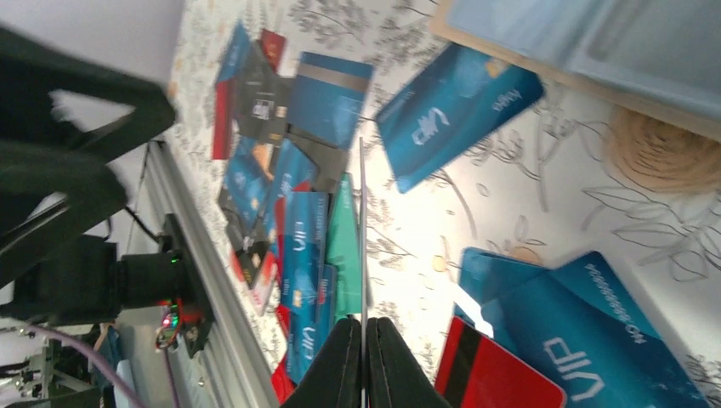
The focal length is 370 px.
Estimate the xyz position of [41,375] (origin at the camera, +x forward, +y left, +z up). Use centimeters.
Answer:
(283.6, 251.3, -131.6)

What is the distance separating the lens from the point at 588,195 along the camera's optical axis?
5.17 inches

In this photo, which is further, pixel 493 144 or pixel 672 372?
pixel 493 144

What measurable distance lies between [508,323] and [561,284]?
0.087ft

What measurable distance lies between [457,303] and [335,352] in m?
0.109

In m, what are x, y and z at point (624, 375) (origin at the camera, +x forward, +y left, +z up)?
(0.117, -0.085, -0.055)

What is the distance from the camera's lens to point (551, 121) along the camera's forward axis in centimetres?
14.2

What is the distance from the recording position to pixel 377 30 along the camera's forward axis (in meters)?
0.220

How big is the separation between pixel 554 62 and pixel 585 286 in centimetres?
8.2

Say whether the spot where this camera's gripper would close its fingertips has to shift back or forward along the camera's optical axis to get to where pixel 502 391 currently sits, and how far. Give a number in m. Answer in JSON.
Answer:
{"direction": "forward", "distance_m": 0.049}

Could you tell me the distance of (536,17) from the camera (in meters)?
0.141

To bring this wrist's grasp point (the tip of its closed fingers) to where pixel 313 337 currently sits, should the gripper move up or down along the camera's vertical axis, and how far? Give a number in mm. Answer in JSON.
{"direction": "down", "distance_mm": 52}

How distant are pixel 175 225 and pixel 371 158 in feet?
1.202

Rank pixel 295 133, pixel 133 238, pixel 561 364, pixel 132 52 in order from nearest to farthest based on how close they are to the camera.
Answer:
pixel 561 364
pixel 295 133
pixel 132 52
pixel 133 238

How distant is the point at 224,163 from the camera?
1.273 feet

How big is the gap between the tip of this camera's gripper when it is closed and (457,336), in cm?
8.4

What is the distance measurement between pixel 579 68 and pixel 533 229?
0.199ft

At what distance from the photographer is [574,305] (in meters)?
0.129

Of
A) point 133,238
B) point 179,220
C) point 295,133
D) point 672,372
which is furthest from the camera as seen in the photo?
point 133,238

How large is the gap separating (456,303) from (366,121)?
0.387 ft

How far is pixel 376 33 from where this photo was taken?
0.220m

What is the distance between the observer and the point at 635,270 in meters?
0.120

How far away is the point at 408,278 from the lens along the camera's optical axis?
0.630 ft

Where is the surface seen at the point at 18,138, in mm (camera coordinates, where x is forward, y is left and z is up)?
(139, 133, 26)

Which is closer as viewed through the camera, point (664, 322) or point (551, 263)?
point (664, 322)

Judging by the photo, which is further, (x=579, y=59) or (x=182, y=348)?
(x=182, y=348)

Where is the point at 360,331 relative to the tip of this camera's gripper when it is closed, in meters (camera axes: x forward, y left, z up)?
(0.001, 0.002, 0.001)
